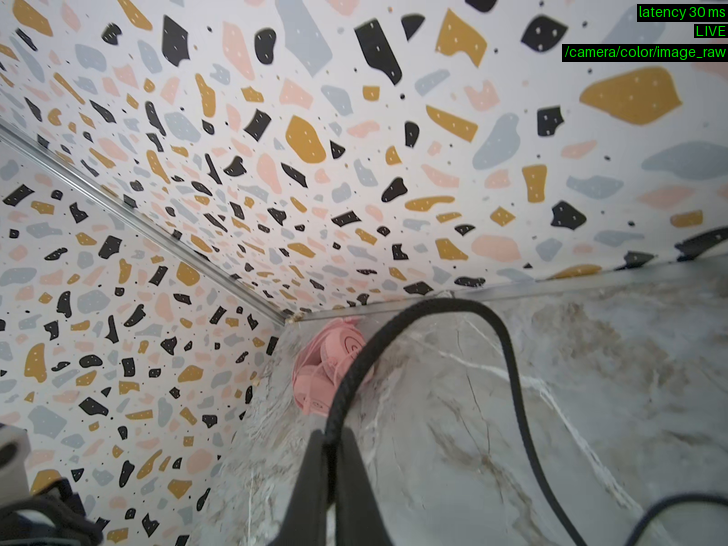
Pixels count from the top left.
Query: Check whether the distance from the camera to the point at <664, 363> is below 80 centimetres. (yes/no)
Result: Yes.
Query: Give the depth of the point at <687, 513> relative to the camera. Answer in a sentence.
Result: The picture puts the point at <687, 513> at a depth of 25.6 centimetres.
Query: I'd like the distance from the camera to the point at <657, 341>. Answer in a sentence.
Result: The point at <657, 341> has a depth from the camera of 32.4 centimetres.
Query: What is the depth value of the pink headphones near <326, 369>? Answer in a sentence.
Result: Seen from the camera, the pink headphones near <326, 369> lie at a depth of 50.1 centimetres.
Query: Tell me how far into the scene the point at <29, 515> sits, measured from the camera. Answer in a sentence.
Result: The range from the camera to the point at <29, 515> is 22.2 centimetres.
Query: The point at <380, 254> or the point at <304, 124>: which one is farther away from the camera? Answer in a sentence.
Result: Between the point at <380, 254> and the point at <304, 124>, the greater distance from the camera belongs to the point at <380, 254>.
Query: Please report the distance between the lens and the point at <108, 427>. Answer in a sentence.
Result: Measured from the camera, the point at <108, 427> is 65.2 centimetres away.
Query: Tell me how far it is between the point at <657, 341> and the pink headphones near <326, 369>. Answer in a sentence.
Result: The distance of the point at <657, 341> from the pink headphones near <326, 369> is about 39.3 centimetres.
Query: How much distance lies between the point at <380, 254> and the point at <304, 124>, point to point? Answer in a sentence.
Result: A string stretched from the point at <380, 254> to the point at <304, 124> would measure 24.3 centimetres.
